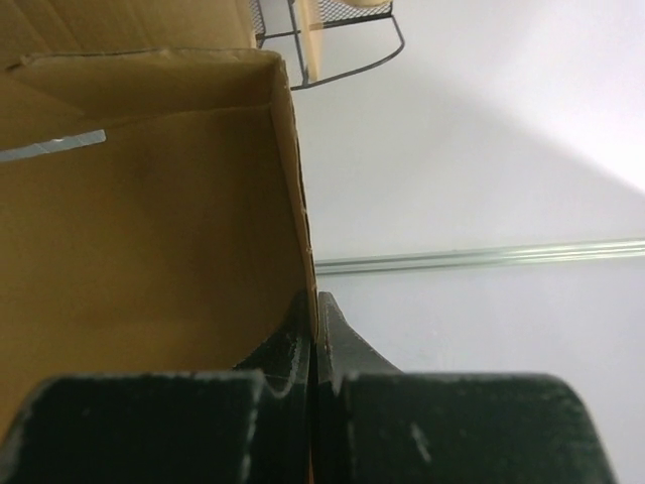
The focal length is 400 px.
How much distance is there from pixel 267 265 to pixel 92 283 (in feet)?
0.218

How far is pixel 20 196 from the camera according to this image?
14.0 centimetres

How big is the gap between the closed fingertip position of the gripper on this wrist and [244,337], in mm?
33

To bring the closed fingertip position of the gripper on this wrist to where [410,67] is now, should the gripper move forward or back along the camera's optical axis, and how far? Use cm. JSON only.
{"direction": "forward", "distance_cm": 41.9}

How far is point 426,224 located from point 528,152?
220mm

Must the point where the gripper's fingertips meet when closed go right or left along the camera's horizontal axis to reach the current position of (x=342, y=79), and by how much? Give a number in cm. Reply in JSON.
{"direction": "right", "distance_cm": 3.4}

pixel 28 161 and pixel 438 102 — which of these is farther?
pixel 438 102

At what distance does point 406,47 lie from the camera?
550mm

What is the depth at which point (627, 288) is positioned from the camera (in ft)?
2.371

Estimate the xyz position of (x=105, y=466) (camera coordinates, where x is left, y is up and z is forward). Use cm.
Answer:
(1.6, -1.7, 2.9)

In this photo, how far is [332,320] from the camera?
0.357ft

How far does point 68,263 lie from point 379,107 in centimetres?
55.0

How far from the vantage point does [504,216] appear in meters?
0.759

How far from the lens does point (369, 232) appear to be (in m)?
0.808

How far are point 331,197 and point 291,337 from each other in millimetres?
659

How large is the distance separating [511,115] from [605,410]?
470mm

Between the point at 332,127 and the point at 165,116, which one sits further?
the point at 332,127

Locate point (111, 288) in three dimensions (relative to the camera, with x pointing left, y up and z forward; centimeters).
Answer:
(8.0, -1.8, 15.0)

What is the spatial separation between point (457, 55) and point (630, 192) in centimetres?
42.9

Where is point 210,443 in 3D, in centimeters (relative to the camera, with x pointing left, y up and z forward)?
(0.9, -1.6, 3.0)

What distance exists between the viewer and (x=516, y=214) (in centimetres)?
75.3

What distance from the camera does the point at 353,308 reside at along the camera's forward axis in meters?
0.790

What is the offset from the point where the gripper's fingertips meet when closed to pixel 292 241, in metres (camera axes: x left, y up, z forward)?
(0.009, 0.021, -0.001)

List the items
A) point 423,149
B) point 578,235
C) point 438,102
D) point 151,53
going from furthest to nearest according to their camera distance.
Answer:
point 578,235
point 423,149
point 438,102
point 151,53

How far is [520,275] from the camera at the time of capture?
0.779 meters

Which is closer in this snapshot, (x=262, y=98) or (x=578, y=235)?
(x=262, y=98)

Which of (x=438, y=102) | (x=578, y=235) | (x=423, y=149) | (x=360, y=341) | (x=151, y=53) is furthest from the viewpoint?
(x=578, y=235)
